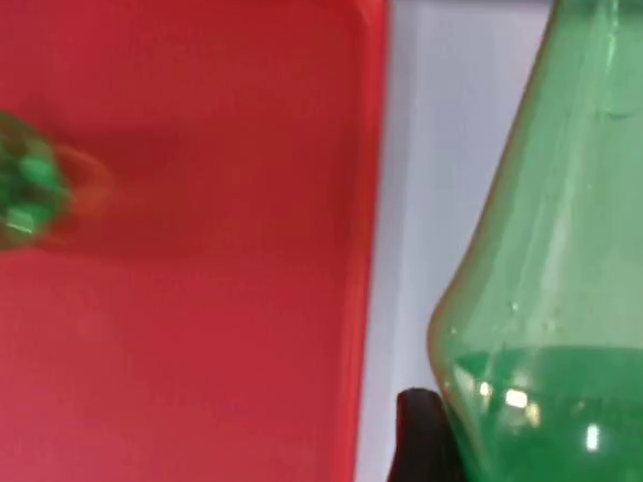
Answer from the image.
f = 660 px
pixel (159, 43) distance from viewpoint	0.30 m
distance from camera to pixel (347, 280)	0.28 m
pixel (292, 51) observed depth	0.29 m
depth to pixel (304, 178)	0.28 m
